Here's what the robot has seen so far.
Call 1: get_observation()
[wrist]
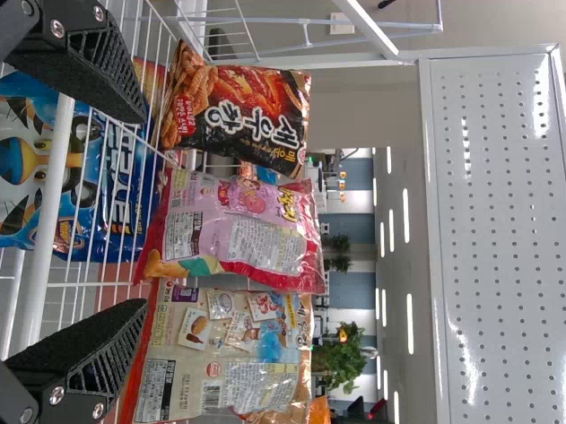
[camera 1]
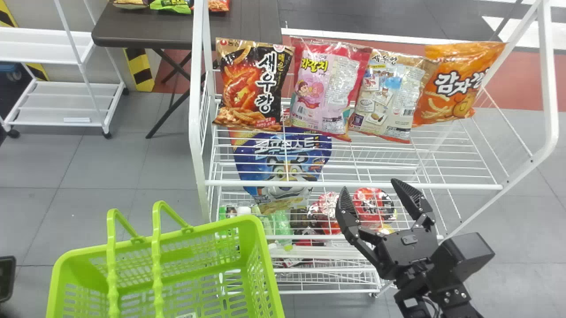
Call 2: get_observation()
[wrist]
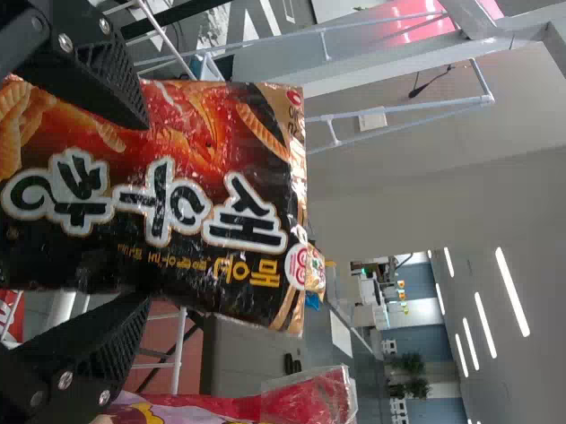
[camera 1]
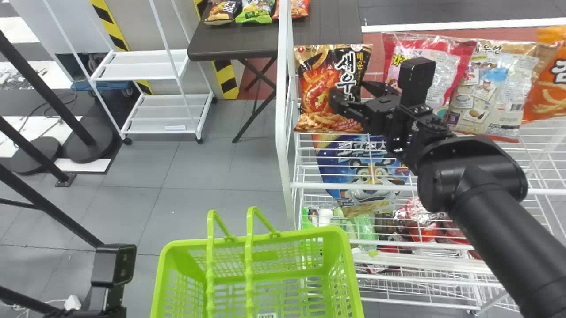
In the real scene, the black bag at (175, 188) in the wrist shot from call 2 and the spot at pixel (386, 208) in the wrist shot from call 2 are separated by 59 inches, point to point.
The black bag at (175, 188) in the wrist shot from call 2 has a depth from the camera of 6 inches.
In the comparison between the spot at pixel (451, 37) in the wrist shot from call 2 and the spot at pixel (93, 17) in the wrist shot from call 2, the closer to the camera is the spot at pixel (93, 17) in the wrist shot from call 2.
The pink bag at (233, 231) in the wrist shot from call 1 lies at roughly 16 inches from the camera.
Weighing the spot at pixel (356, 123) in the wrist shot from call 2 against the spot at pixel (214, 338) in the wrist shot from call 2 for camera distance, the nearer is the spot at pixel (214, 338) in the wrist shot from call 2.
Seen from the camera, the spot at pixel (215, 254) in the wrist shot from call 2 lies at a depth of 7 inches.
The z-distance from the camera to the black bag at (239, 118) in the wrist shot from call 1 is 18 inches.
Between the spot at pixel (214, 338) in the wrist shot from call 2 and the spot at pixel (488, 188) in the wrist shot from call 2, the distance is 48 inches.
